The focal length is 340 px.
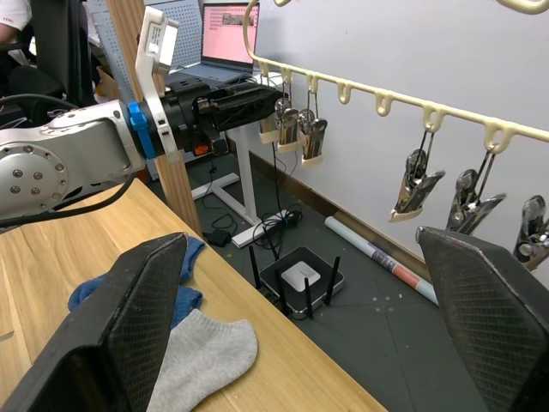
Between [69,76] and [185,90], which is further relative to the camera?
[69,76]

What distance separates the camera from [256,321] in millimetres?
405

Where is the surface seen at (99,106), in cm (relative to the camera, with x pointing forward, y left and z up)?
(26.2, 13.7, 7.6)

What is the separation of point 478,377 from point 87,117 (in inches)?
10.94

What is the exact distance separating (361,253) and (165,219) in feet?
2.82

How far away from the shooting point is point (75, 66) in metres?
1.04

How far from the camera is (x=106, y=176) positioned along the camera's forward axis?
0.27 meters

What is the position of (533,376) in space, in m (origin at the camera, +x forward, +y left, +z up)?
(0.061, -0.048, -0.032)

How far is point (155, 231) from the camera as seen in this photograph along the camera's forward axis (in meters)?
0.56

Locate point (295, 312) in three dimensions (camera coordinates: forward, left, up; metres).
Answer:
(1.063, -0.068, -0.347)

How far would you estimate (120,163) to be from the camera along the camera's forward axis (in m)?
0.27

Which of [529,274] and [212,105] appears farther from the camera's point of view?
[212,105]

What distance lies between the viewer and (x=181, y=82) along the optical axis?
283 mm

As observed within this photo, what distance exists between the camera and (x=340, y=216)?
4.292 ft

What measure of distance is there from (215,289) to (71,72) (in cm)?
98.2

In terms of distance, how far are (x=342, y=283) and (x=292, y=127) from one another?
94.4 cm

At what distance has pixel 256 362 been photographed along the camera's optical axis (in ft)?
1.20

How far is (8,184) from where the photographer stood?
21.8cm

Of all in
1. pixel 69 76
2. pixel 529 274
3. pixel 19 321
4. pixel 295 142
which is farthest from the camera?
pixel 69 76

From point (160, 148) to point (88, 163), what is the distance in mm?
56

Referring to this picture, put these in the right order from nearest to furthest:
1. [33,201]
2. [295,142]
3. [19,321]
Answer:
[33,201] < [295,142] < [19,321]

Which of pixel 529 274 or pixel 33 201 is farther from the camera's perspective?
pixel 33 201

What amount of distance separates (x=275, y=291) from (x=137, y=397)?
1065 millimetres
